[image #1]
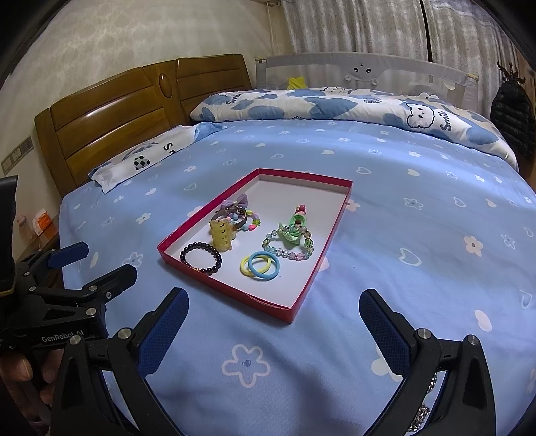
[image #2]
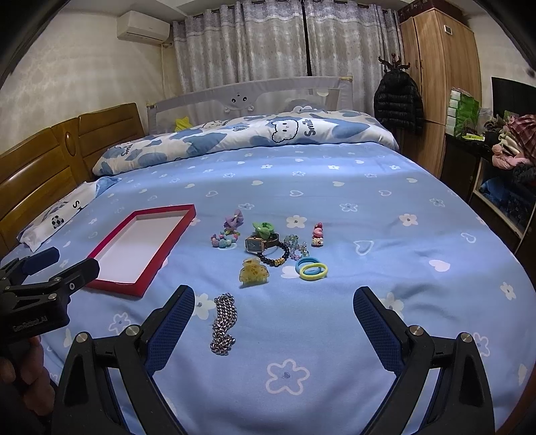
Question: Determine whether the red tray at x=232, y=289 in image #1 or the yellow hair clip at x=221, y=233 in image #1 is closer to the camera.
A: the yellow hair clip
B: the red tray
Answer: B

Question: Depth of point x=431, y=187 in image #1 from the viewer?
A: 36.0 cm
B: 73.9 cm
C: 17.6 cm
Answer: A

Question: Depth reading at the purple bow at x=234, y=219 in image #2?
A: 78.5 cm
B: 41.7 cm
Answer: B

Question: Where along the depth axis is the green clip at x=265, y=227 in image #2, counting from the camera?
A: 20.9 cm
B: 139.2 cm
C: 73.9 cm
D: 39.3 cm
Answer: D

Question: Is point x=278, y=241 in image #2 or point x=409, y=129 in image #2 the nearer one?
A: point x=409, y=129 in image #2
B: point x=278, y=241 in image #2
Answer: B

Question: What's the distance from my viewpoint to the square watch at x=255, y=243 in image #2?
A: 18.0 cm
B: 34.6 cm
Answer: B

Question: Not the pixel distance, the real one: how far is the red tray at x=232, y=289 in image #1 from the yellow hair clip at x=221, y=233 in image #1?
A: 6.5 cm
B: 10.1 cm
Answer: B

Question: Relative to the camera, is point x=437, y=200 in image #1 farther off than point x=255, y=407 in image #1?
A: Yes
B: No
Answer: A

